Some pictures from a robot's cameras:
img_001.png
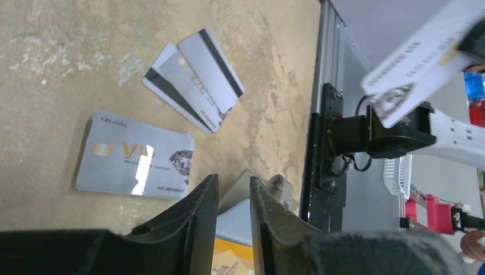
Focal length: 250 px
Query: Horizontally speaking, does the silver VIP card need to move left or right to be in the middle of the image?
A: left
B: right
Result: B
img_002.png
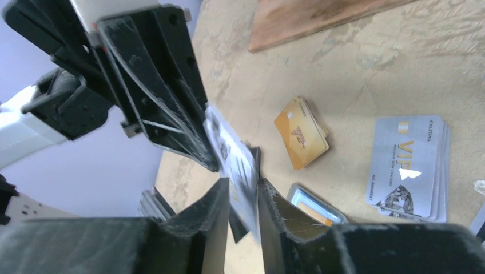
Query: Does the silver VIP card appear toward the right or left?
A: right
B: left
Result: A
